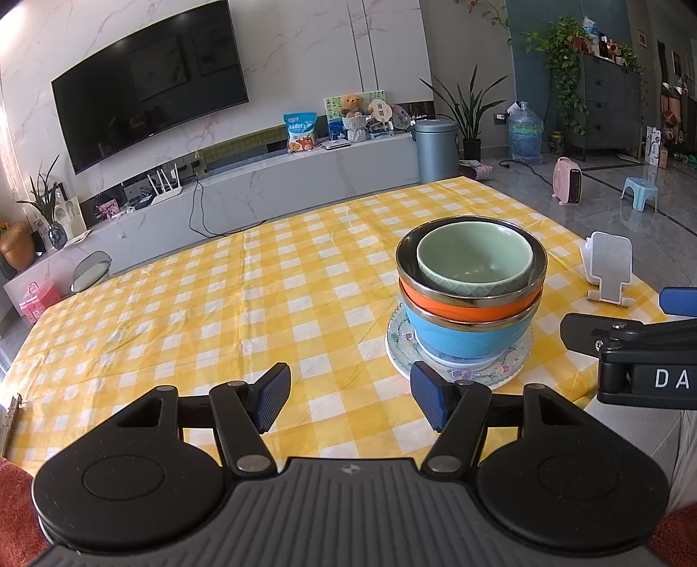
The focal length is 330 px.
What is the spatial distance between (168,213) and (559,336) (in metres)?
1.843

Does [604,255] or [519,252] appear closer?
[519,252]

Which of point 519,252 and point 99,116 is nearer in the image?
point 519,252

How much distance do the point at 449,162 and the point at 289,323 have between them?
1581 mm

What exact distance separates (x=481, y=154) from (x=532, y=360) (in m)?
2.275

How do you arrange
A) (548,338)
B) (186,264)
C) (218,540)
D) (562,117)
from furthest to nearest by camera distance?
(562,117), (186,264), (548,338), (218,540)

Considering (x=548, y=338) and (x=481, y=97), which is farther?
(x=481, y=97)

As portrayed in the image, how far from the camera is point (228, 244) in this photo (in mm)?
614

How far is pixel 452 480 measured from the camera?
55mm

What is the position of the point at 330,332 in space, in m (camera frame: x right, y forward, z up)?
(-0.021, 0.362, -0.046)

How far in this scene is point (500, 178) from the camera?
1.810 m

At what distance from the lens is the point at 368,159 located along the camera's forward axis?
1.735m

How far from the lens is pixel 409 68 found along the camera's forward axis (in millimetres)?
1698

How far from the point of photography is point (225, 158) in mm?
1748

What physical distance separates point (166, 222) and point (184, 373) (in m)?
1.590

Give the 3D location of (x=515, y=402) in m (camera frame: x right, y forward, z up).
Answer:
(0.053, 0.090, -0.035)

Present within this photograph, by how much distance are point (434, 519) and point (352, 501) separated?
0.59 inches

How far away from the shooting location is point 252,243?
1.946ft

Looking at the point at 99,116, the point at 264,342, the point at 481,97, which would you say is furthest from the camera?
the point at 481,97

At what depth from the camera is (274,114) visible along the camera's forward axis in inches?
66.12

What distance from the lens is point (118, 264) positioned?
1.616 m

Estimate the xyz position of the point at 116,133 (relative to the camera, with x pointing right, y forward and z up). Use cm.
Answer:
(-136.6, 136.7, 92.4)

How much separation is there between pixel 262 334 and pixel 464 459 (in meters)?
0.342
